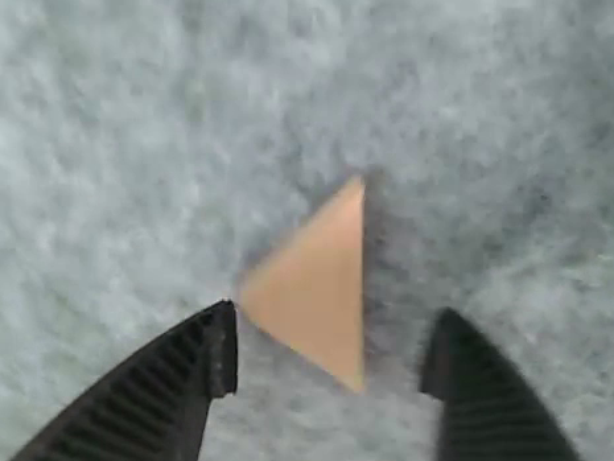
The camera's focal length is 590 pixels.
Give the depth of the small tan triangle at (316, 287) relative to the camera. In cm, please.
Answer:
I'd say 11.5 centimetres.
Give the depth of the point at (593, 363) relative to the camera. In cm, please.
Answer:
I'd say 13.9 centimetres.
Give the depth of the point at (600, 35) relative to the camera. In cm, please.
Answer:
I'd say 11.0 centimetres.
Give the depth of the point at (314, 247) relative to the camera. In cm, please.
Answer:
I'd say 11.4 centimetres.
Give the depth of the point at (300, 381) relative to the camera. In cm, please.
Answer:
I'd say 13.7 centimetres.
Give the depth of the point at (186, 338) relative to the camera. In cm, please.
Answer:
I'd say 11.0 centimetres.
